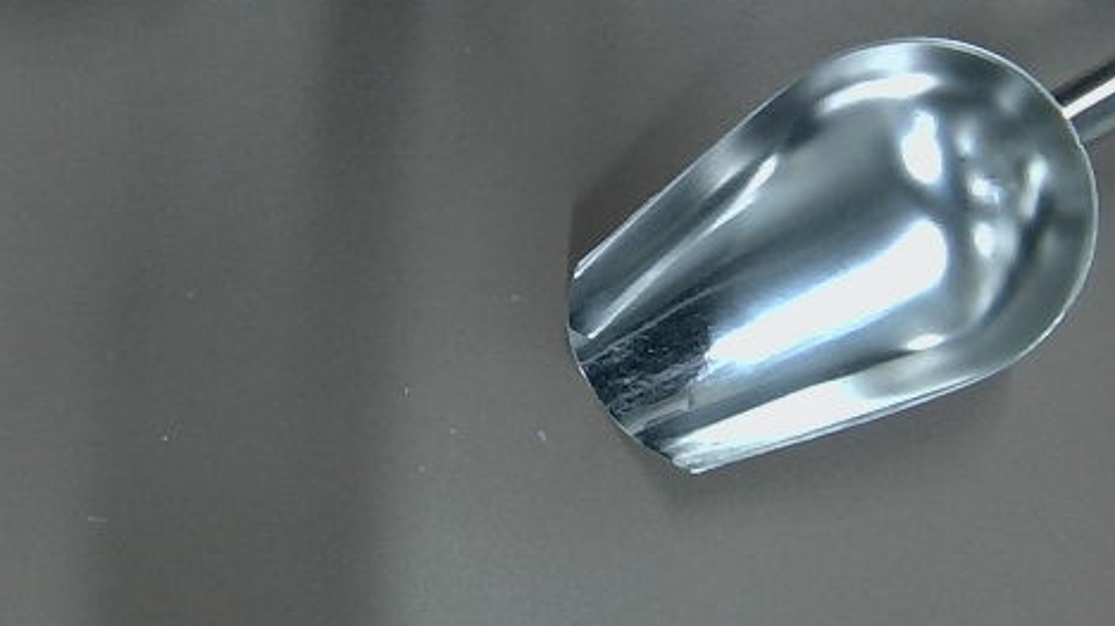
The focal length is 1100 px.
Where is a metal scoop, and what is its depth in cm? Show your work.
Position in the image: (880, 239)
Opposite edges: (879, 45), (995, 370)
Size in pixels = sqrt((995 - 879)^2 + (370 - 45)^2) = 345 px
Actual size ≈ 9.4 cm
Distance = focal length * actual size / size in pixels = 1100 * 9.4 / 345 = 30.0 cm
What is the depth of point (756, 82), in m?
0.34
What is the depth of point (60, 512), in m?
0.33
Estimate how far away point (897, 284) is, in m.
0.32
